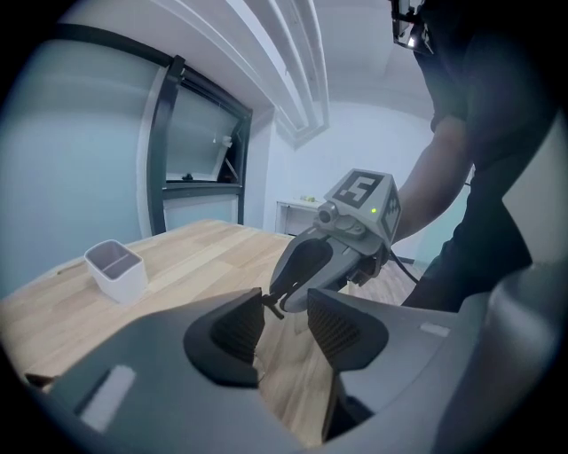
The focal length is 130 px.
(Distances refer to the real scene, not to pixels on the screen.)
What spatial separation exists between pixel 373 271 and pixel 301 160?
2387 millimetres

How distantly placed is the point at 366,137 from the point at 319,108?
2.974ft

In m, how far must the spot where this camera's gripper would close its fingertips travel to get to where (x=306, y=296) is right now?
0.031

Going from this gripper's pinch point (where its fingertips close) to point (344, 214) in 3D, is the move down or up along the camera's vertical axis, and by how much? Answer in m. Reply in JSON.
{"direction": "up", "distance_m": 0.067}

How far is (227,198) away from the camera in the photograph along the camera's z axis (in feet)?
4.544

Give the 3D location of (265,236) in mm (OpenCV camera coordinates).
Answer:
(-80, 52, 593)

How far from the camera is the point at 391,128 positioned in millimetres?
1575

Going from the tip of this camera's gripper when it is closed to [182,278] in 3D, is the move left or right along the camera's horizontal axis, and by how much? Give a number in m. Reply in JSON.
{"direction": "left", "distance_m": 0.246}

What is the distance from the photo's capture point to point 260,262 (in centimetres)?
38.0

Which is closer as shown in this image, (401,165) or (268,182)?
(268,182)

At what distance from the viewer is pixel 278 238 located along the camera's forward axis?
0.588 m

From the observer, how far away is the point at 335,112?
1.819 metres

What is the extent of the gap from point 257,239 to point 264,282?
10.43 inches

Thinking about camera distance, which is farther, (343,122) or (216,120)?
(343,122)

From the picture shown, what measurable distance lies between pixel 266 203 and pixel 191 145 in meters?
0.967

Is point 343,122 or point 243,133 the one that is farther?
point 343,122

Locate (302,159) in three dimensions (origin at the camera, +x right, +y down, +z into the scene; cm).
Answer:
(32.3, -115.2, 219.5)

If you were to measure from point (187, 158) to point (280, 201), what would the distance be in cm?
123.4

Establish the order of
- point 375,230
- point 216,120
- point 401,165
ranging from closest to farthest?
point 375,230
point 216,120
point 401,165

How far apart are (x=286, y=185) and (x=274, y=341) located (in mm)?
2084

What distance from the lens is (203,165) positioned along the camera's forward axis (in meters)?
1.252

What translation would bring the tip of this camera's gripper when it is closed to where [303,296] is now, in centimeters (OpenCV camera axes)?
(1.2, 2.1, 1.7)

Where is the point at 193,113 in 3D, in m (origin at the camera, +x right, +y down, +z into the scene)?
(-0.756, -0.936, 0.804)

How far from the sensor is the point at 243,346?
0.066 m

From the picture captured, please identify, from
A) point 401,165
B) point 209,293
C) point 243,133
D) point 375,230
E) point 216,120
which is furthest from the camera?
point 401,165

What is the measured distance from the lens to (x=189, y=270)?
291 millimetres

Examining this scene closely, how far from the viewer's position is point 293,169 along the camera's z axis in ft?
7.507
